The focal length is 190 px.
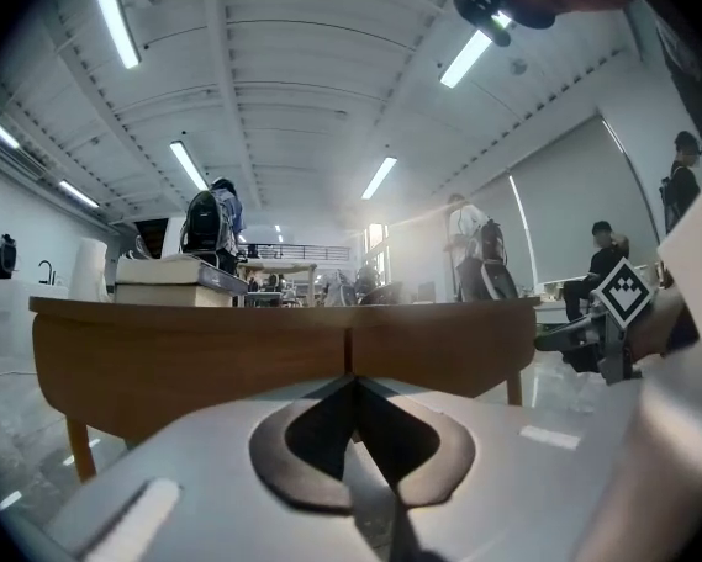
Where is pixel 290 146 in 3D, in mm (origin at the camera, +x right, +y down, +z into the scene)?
(-955, -2137, 2503)

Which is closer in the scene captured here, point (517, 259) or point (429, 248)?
point (517, 259)

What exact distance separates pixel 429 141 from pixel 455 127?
1.499 feet

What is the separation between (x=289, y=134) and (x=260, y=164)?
0.879 m

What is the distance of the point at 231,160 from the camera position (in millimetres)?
2570

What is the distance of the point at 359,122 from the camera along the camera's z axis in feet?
7.056

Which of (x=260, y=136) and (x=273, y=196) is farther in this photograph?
(x=273, y=196)

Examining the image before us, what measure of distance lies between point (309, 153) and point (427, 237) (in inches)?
125.99

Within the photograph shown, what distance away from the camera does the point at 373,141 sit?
249.5cm

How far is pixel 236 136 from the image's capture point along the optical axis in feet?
6.653

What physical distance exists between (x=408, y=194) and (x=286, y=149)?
9.037ft

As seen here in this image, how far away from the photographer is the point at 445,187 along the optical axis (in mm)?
3555

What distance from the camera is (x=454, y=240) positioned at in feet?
5.579

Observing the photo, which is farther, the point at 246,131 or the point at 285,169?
the point at 285,169

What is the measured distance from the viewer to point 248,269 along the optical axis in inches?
34.17

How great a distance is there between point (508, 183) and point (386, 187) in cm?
237.1

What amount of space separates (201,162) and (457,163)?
15.004ft

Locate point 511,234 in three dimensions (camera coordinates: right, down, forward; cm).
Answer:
(262.8, -77.2, 245.4)

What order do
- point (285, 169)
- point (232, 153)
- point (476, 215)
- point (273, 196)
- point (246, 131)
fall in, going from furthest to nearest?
point (273, 196) → point (285, 169) → point (232, 153) → point (246, 131) → point (476, 215)

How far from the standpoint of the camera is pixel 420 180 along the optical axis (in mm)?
3462

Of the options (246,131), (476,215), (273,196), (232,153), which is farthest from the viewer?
(273,196)

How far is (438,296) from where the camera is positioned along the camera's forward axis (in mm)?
3992

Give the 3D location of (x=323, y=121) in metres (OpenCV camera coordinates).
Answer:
(-0.377, -2.209, 2.104)
